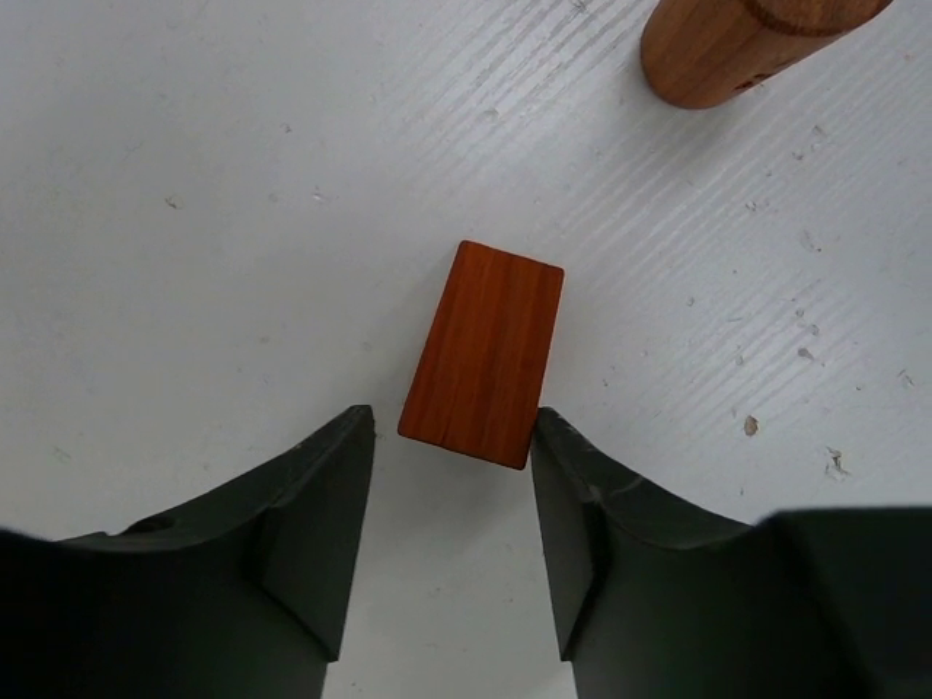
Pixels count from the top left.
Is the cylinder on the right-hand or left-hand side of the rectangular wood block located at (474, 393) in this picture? right
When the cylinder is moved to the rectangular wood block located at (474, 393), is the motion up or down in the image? down
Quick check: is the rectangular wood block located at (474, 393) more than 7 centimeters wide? no
